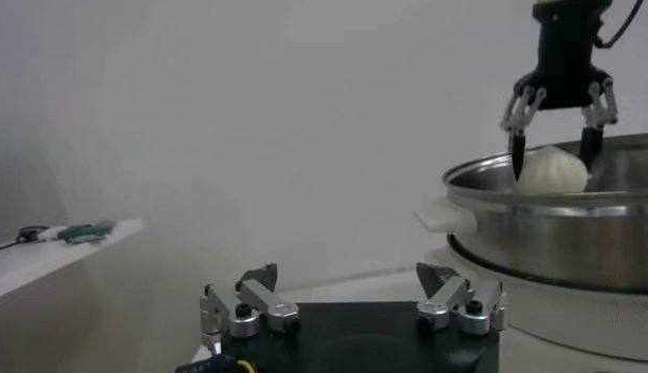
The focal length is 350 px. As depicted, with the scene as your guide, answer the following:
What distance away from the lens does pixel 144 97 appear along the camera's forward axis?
2.204 ft

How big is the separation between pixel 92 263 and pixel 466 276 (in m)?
0.76

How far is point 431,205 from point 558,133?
43.5 cm

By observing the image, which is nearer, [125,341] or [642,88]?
[642,88]

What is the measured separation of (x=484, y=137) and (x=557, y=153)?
0.25 metres

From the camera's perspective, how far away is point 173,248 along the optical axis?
72.6 cm

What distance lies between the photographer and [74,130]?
2.272 ft

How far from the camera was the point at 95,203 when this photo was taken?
2.355 ft

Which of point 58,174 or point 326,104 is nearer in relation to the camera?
point 326,104

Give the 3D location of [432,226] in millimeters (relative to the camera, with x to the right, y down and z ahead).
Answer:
(104, 38, 331)

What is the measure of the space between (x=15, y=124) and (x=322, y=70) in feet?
2.04

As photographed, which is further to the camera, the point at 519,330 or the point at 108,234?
the point at 108,234

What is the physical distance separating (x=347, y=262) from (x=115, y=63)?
59.2 centimetres

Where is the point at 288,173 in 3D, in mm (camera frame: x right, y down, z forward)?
(-70, -25, 681)

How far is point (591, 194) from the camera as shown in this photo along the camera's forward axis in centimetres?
23.9

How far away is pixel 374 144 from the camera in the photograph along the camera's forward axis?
661 millimetres

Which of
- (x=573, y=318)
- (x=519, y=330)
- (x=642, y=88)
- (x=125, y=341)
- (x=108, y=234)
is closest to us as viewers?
(x=573, y=318)

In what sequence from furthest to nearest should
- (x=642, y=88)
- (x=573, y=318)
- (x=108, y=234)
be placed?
(x=642, y=88) > (x=108, y=234) > (x=573, y=318)

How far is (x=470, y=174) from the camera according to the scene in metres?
0.44

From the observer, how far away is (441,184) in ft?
2.19

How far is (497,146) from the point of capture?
649mm

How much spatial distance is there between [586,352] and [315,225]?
0.48 meters

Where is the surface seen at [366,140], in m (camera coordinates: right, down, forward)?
(0.081, -0.088, 0.660)
